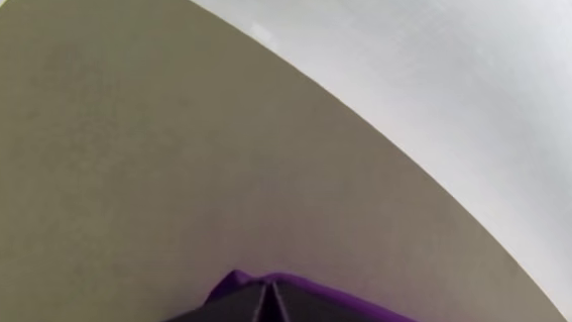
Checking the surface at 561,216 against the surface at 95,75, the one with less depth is the surface at 95,75.
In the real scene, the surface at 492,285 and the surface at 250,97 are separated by 350 millimeters, point to point.
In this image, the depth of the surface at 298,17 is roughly 266 millimeters.
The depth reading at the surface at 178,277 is 199 millimeters.
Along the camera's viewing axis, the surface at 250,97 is 251 millimeters out.
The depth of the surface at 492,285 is 348 millimeters.
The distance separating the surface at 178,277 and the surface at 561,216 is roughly 431 millimeters.
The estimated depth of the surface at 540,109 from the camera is 235 millimeters.
